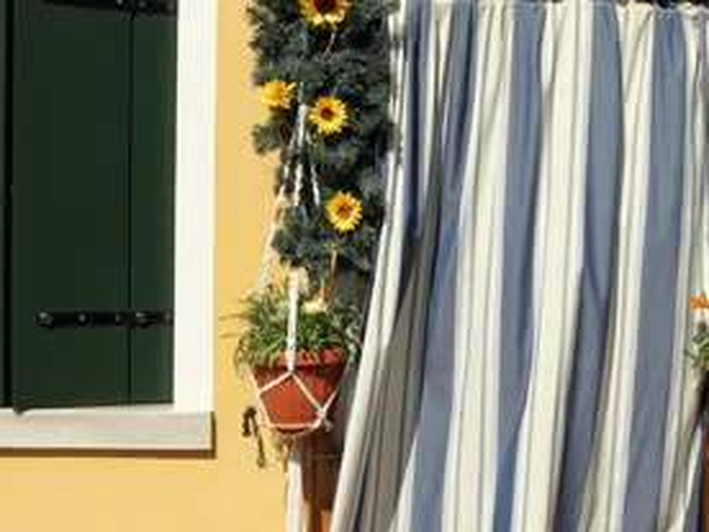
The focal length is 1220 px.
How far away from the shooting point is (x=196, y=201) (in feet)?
12.7

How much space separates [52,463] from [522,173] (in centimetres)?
169

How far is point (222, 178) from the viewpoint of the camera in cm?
387

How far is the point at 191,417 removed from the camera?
3.83 m

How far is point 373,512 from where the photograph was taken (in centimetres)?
369

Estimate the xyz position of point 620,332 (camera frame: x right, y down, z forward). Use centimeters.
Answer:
(80, 20, 363)

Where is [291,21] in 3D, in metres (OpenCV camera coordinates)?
(-0.18, -0.70, 3.58)

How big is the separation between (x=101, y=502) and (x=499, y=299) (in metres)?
1.38

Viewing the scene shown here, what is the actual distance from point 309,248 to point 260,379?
394mm

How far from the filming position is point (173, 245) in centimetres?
400

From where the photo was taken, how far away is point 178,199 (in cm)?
389

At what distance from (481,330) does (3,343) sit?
4.79ft

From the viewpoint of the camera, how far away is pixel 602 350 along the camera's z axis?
11.9ft

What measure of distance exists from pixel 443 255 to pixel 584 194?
459 millimetres

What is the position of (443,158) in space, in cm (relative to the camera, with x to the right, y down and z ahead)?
(26, -32, 363)

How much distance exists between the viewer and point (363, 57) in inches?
138

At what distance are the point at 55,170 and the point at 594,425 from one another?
182 centimetres

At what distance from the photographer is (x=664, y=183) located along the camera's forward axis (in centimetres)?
359
